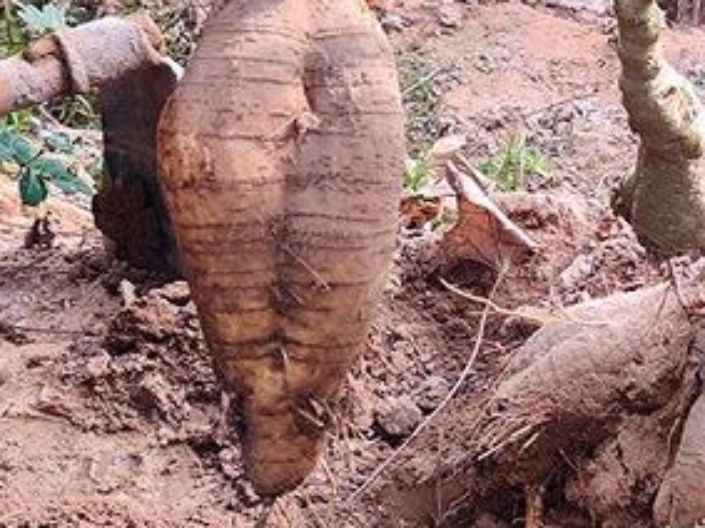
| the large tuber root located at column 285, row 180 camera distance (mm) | 874 |
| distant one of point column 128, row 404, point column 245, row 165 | point column 128, row 404 |
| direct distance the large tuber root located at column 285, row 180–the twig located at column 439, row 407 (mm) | 194 |
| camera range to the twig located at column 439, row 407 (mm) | 1025 |
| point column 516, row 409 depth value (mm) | 974 |
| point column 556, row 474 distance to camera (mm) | 986 |
